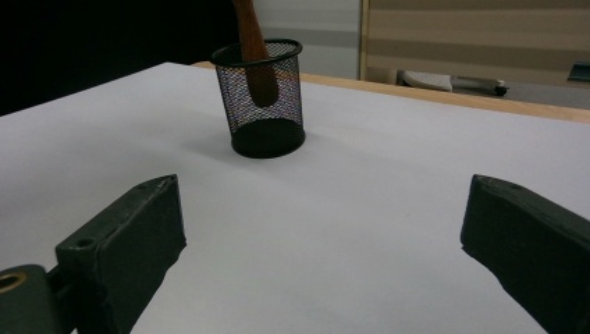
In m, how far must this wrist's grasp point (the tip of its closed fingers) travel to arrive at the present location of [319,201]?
0.141

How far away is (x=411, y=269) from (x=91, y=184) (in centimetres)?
29.8

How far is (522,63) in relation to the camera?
1162 mm

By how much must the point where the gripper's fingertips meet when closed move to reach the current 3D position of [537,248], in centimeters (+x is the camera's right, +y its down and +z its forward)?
(4.9, 1.3, -4.1)

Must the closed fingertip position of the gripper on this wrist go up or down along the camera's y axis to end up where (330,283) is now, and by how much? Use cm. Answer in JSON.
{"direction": "down", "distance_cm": 6.6}

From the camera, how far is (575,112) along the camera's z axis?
14.85 inches

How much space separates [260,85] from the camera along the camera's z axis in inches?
10.81

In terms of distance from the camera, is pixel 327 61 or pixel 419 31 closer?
pixel 419 31

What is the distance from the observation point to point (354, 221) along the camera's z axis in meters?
0.229

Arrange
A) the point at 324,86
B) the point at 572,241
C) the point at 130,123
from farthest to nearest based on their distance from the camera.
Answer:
the point at 324,86, the point at 130,123, the point at 572,241

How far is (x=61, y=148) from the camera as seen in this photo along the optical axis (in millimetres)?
364

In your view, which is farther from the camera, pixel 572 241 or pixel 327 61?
pixel 327 61

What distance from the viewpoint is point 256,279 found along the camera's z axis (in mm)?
193

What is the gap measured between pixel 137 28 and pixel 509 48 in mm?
1428

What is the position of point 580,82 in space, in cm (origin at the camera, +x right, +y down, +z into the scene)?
(104.5, -30.6, 109.8)

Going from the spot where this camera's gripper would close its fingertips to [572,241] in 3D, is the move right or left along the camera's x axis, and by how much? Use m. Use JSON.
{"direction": "right", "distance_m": 0.050}

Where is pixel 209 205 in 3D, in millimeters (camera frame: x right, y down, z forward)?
(-72, 33, 257)

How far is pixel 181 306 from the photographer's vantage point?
18.1 cm

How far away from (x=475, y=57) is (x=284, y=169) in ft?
4.245

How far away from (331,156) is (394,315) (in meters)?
0.168

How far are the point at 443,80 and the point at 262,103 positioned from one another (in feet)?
6.259

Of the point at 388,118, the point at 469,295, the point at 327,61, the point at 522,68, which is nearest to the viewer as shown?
the point at 469,295

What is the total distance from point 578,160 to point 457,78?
189.0 centimetres

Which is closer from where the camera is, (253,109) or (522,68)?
(253,109)

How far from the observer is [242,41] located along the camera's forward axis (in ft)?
0.961

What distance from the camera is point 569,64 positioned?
1088mm

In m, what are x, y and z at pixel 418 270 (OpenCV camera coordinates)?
(0.078, 0.066, 0.190)
